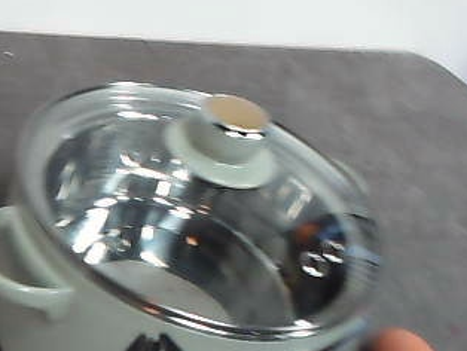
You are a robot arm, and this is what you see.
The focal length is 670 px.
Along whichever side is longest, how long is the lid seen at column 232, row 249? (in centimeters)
22.9 cm
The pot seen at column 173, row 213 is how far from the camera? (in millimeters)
518 mm
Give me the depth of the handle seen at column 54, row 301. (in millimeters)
351 mm
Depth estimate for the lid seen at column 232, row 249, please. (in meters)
0.521 m
